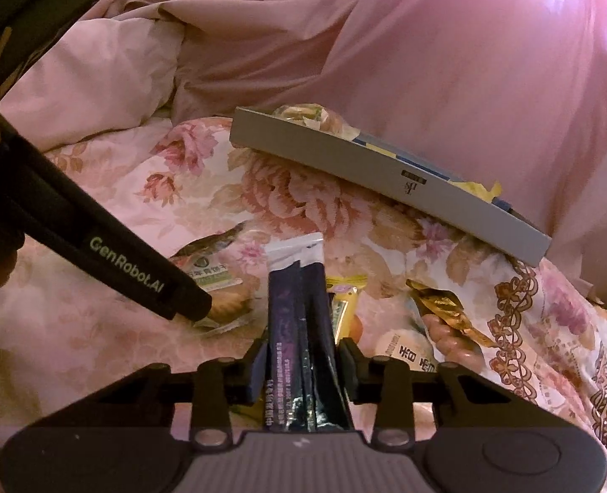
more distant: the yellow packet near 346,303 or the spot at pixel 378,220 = spot at pixel 378,220
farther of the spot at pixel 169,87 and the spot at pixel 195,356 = spot at pixel 169,87
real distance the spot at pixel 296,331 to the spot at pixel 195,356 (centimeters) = 8
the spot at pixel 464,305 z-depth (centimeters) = 29
